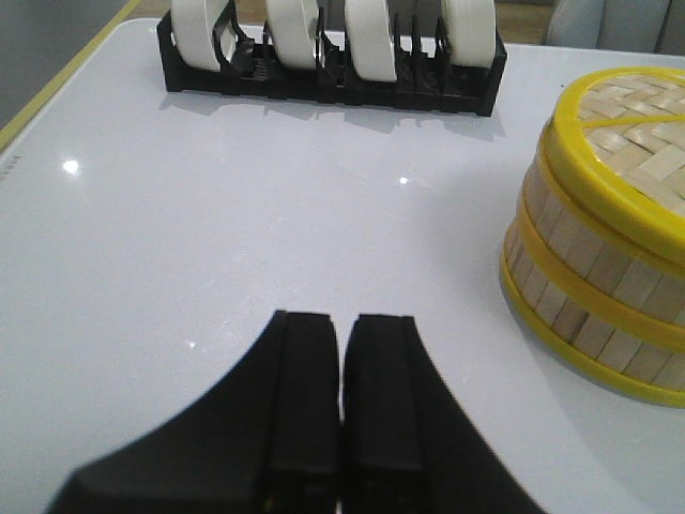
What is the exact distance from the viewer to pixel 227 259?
453 millimetres

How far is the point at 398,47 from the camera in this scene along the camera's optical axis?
2.338 feet

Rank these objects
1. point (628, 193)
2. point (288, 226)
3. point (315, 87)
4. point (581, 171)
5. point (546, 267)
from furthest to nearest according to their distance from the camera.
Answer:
point (315, 87) > point (288, 226) > point (546, 267) > point (581, 171) > point (628, 193)

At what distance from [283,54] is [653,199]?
461 millimetres

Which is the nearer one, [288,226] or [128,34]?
[288,226]

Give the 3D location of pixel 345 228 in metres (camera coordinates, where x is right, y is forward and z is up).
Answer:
(0.002, 0.491, 0.004)

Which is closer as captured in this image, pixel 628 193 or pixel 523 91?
pixel 628 193

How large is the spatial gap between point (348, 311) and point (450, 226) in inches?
5.76

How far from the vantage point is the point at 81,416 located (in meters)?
0.342

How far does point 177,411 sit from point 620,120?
34.9 centimetres

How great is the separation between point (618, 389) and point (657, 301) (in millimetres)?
93

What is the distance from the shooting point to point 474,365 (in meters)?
0.388

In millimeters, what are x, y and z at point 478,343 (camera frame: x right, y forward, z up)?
(104, 403, -84)

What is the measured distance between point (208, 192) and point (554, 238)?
322 millimetres

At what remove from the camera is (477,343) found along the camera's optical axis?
403 mm

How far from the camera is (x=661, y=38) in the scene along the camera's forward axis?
94.5 centimetres

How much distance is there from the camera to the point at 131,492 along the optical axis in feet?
0.203

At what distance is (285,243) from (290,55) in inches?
10.87

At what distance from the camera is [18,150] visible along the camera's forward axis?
54.6cm

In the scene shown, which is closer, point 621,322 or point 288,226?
point 621,322

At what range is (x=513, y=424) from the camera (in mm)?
356

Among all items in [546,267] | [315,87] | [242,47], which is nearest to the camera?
[546,267]

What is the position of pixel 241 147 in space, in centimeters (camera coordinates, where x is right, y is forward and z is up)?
(-11.2, 57.8, 9.5)
